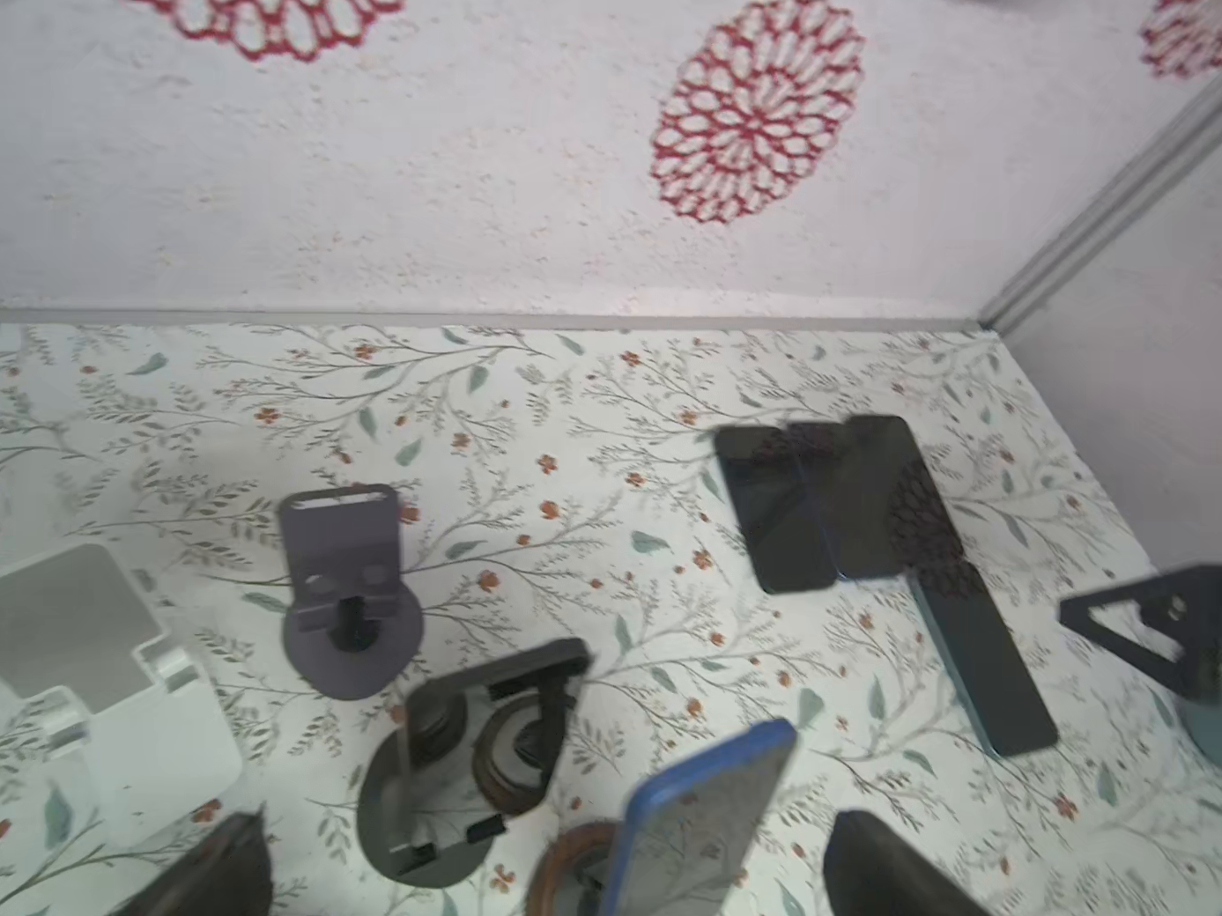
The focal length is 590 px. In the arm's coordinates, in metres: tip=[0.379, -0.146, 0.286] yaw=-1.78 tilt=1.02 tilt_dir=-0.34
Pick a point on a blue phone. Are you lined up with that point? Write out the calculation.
Blue phone: at (699, 806)
Spot straight below the gripper: (462, 875)
Gap right in the image ≈ 0.064 m
Gap up in the image ≈ 0.016 m
Image right, in the arm's axes = (cos(yaw), sin(yaw)) = (cos(-1.78), sin(-1.78)) = (-0.208, -0.978)
Image up, in the arm's axes = (-sin(yaw), cos(yaw)) = (0.978, -0.208)
Move = gap right · image right + gap up · image up = 0.064 · (-0.208, -0.978) + 0.016 · (0.978, -0.208) = (0.002, -0.066) m
Target = tip + move = (0.379, -0.146) + (0.002, -0.066) = (0.381, -0.212) m
Length of the move = √(0.002² + (-0.066)²) = 0.066 m
Lined up (within 0.02 m)? 0.066 ≥ 0.02, so no
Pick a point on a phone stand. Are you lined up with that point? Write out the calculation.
Phone stand: at (352, 618)
Spot straight below the gripper: (462, 875)
Gap right in the image ≈ -0.074 m
Gap up in the image ≈ 0.115 m
Image right, in the arm's axes = (cos(yaw), sin(yaw)) = (cos(-1.78), sin(-1.78)) = (-0.208, -0.978)
Image up, in the arm's axes = (-sin(yaw), cos(yaw)) = (0.978, -0.208)
Move = gap right · image right + gap up · image up = -0.074 · (-0.208, -0.978) + 0.115 · (0.978, -0.208) = (0.128, 0.048) m
Target = tip + move = (0.379, -0.146) + (0.128, 0.048) = (0.507, -0.098) m
Length of the move = √(0.128² + 0.048²) = 0.137 m
Lined up (within 0.02 m)? 0.137 ≥ 0.02, so no
